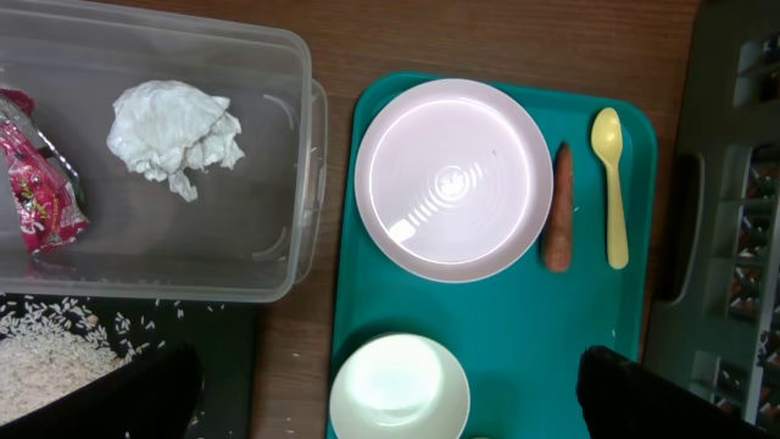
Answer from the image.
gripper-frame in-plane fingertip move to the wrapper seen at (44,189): Left: 26.6 cm, down: 3.9 cm.
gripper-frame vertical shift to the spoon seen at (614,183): Down: 6.7 cm.
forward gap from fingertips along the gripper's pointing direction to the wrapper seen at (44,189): 21.0 cm.
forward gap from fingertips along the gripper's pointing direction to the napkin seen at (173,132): 23.8 cm.
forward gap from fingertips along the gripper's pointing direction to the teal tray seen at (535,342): 23.1 cm.
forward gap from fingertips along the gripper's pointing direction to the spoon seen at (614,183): 29.7 cm.
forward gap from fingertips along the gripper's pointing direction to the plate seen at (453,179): 28.9 cm.
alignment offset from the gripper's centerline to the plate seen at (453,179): Right: 6.0 cm, down: 6.1 cm.
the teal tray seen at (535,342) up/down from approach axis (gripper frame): Down: 21.1 cm.
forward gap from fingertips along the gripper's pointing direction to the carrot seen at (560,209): 27.3 cm.
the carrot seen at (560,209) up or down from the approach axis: Down.
